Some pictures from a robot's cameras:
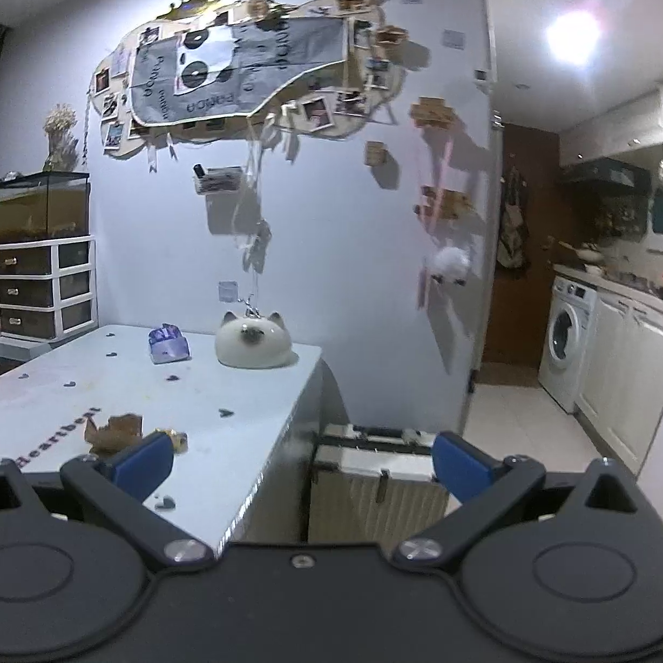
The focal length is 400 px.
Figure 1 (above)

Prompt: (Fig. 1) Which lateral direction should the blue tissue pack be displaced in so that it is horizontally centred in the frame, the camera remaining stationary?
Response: right

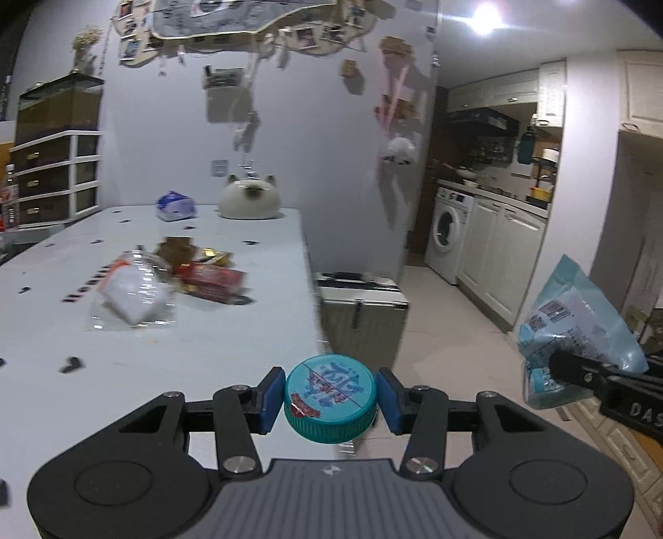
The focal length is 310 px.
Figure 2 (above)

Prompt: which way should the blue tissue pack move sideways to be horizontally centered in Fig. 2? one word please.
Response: right

